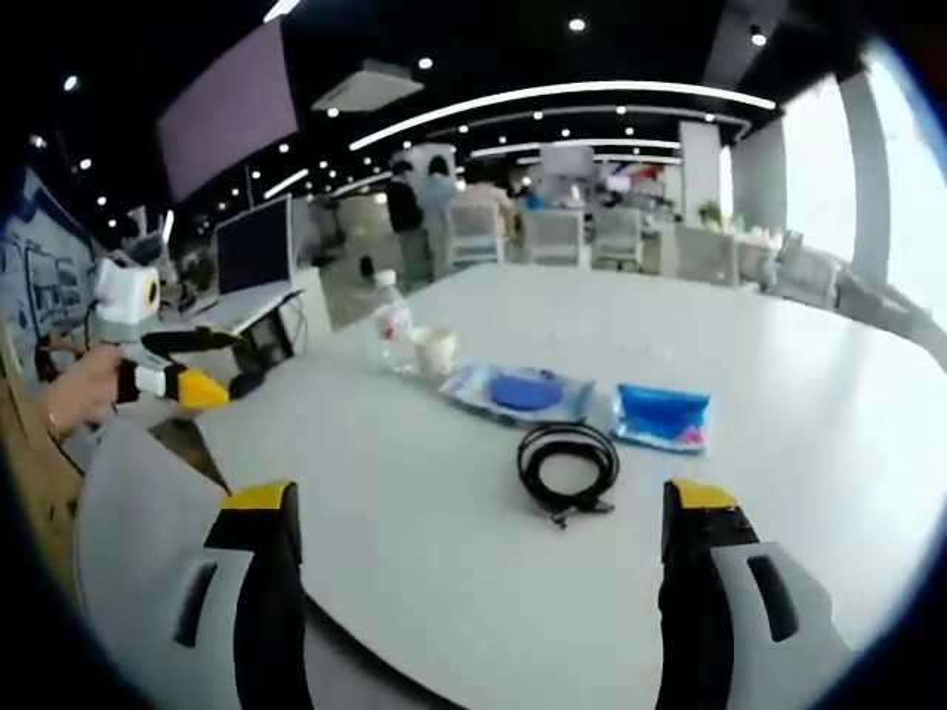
(1) Find which of the cup at (435, 343) and the blue packet at (666, 420) lies farther from the camera.
Solution: the cup
(2) Determine whether the cup at (435, 343) is wider than 0.1 metres. (Y/N)
Solution: N
(3) Determine the distance from the blue packet at (666, 420) to the cup at (435, 343).
Solution: 0.336 metres
